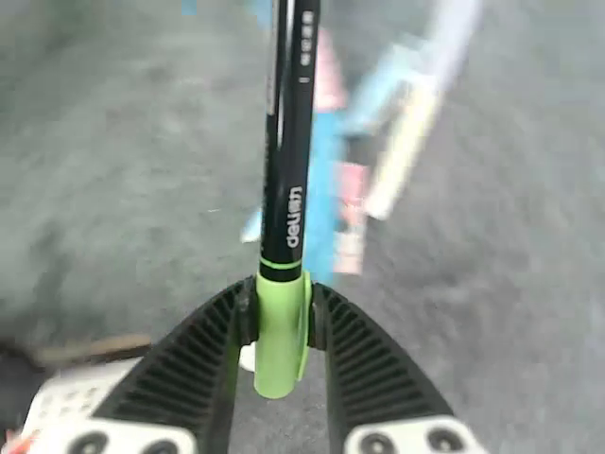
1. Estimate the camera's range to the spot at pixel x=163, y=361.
3.7 inches
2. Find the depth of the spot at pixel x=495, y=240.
10.3 inches
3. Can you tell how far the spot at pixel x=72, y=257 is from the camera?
8.8 inches
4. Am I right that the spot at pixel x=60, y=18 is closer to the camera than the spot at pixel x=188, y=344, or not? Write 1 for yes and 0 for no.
0
